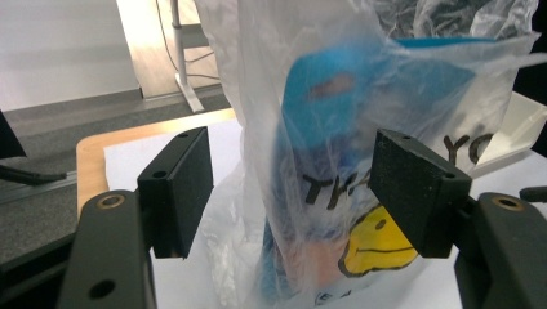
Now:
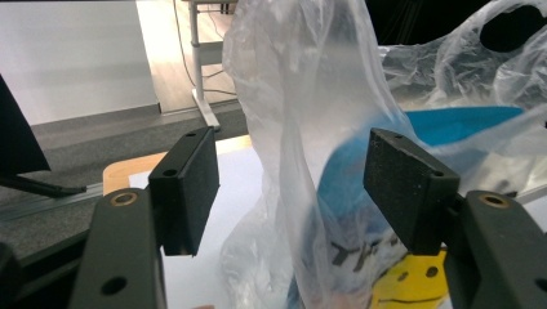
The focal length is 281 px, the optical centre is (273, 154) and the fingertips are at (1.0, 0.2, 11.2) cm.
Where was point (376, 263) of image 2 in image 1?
[351, 206]
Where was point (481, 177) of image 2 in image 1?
[458, 120]
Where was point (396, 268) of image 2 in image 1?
[373, 214]
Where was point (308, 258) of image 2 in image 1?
[281, 198]
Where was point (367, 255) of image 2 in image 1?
[340, 191]
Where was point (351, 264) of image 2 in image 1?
[325, 200]
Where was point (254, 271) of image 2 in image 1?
[232, 231]
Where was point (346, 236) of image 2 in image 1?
[317, 163]
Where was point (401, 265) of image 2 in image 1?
[379, 212]
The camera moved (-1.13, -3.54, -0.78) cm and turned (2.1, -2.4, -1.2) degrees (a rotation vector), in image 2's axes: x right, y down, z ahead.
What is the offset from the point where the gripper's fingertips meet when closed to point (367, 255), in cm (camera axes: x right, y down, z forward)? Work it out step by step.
Match in image 1: (340, 191)
Lens distortion: small
Without the rotation = (340, 191) rotated by (-2.1, 2.4, 1.2) degrees = (352, 204)
Disparity in y = 204 - 255 = -51 px
Pixels from centre = 204 - 154 = 50 px
Depth = (focal length * move down - pixels from centre * move ahead) / disparity = (281 * (-3.54) - 50 * (-0.78)) / (-51) = (-994.74 - (-39)) / (-51) = -955.74 / (-51) = 18.7 cm
Right of the camera = (x - centre x) * depth / focal length = (367 - 273) * 18.7 / 281 = 6.3 cm
Down from the camera = (y - centre y) * depth / focal length = (255 - 154) * 18.7 / 281 = 6.7 cm
From the fingertips = (right, down, depth) - fingertips = (6.3, 6.7, 18.7) - (1.0, 0.2, 11.2) = (5.3, 6.5, 7.5) cm
Between the fingers? no
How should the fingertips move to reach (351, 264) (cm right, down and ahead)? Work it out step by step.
Match in image 1: (325, 200)
Lens distortion: small
Without the rotation = (325, 200) rotated by (-2.1, 2.4, 1.2) degrees = (337, 212)
Disparity in y = 212 - 264 = -52 px
Pixels from centre = 212 - 154 = 58 px
Depth = (focal length * move down - pixels from centre * move ahead) / disparity = (281 * (-3.54) - 58 * (-0.78)) / (-52) = (-994.74 - (-45.24)) / (-52) = -949.5 / (-52) = 18.3 cm
Right of the camera = (x - centre x) * depth / focal length = (351 - 273) * 18.3 / 281 = 5.1 cm
Down from the camera = (y - centre y) * depth / focal length = (264 - 154) * 18.3 / 281 = 7.2 cm
From the fingertips = (right, down, depth) - fingertips = (5.1, 7.2, 18.3) - (1.0, 0.2, 11.2) = (4.1, 7.0, 7.1) cm
Between the fingers? no
